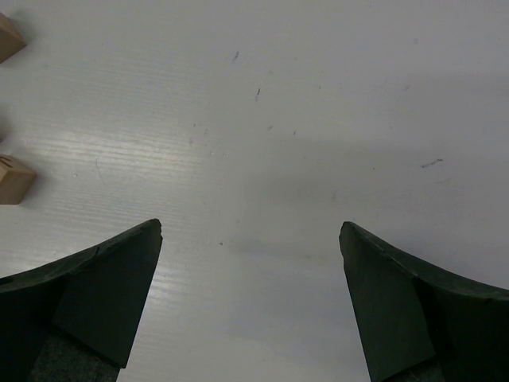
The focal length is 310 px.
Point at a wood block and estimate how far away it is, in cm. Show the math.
Position in the image: (17, 177)
Opposite edges: (18, 161), (18, 203)
Span in the image = 203 - 161 = 42 px
Physical span ~ 3.3 cm
Depth = focal length * physical span / span in the image = 310 * 3.3 / 42 = 24.4 cm
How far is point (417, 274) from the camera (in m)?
0.08
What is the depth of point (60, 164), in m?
0.25
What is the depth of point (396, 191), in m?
0.24
